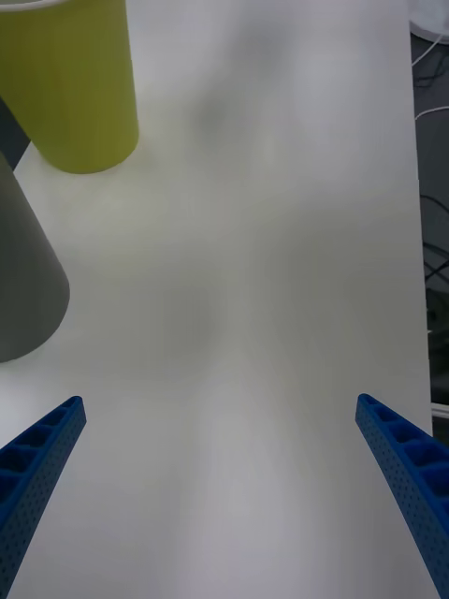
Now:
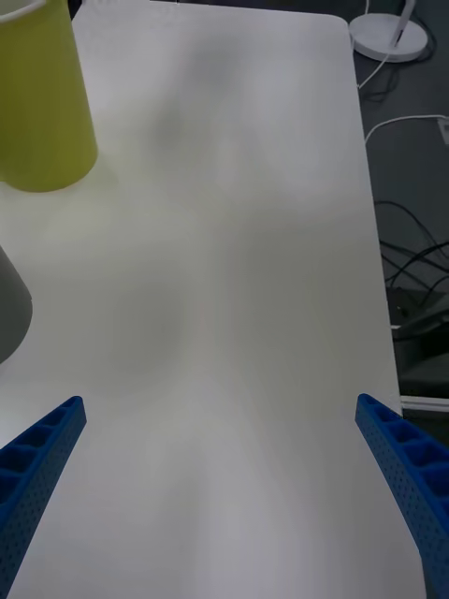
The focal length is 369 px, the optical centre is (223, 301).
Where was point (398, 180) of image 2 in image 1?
[438, 174]
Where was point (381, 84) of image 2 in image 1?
[430, 68]
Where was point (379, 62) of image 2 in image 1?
[431, 42]
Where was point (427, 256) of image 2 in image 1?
out of view
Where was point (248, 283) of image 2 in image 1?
[287, 284]
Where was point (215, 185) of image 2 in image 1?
[258, 177]
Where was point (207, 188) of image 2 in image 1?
[249, 180]
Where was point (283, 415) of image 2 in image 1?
[316, 424]
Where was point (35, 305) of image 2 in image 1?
[71, 291]
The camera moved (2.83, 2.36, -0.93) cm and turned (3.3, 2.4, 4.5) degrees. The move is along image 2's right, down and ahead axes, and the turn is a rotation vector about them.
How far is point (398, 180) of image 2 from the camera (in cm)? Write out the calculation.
Same point in image 1: (438, 174)
Lens distortion: small
With the camera's turn undone = (438, 174) rotated by (-3.3, -2.4, -4.5) degrees = (405, 185)
Disparity in x = 405 - 398 = 7 px, too small to triangulate
Depth by eye: about 165.5 cm
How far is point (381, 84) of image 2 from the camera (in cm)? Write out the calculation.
Same point in image 1: (430, 68)
Lens distortion: small
With the camera's turn undone = (430, 68) rotated by (-3.3, -2.4, -4.5) degrees = (387, 87)
Disparity in x = 387 - 381 = 6 px, too small to triangulate
Depth by eye: about 200.4 cm
